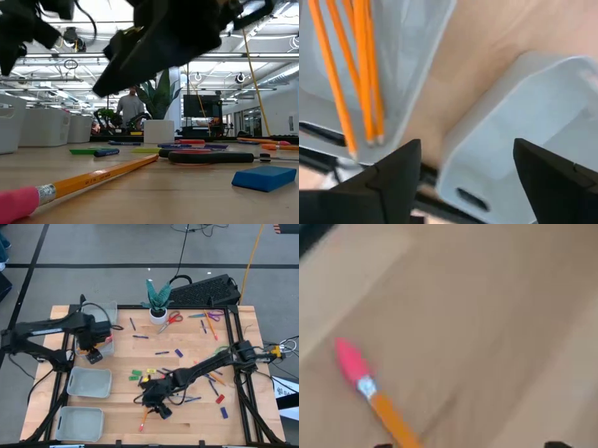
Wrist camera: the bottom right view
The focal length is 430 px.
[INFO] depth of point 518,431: 17 cm
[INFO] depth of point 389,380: 19 cm
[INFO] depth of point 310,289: 22 cm
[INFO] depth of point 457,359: 19 cm
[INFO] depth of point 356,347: 20 cm
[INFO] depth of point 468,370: 19 cm
